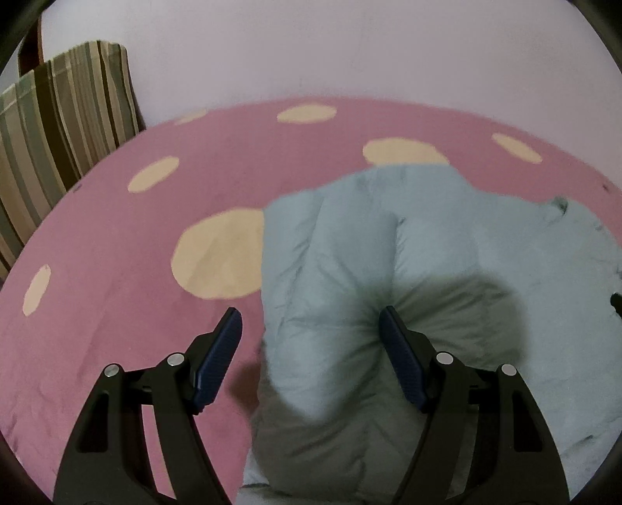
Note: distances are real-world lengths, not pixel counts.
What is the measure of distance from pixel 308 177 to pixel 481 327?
0.211 metres

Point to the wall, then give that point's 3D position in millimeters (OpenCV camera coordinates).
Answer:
(350, 51), at (86, -440, 378)

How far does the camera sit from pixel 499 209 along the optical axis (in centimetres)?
16.7

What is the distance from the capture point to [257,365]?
0.127 metres

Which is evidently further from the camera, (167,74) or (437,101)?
(167,74)

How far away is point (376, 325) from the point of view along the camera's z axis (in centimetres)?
11.8

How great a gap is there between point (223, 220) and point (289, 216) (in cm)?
8.2

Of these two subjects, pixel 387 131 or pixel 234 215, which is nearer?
pixel 234 215

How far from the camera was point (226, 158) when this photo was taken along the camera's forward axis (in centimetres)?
30.5

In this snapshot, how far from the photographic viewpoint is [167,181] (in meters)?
0.291

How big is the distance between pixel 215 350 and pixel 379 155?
270 mm

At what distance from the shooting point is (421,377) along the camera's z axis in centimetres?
6.7

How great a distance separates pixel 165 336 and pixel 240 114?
0.497 metres

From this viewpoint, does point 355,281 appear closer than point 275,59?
Yes

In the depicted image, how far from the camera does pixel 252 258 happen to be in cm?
18.0

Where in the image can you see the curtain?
[58, 128]

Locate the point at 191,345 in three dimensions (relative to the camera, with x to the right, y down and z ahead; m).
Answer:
(-0.047, 0.036, 0.082)

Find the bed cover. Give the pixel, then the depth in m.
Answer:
(117,272), 0.184 m

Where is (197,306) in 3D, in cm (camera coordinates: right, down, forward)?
(-8.1, 3.8, 15.5)

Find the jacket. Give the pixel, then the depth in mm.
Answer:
(408, 272), 140 mm

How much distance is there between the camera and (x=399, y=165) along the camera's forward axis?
21.2 cm
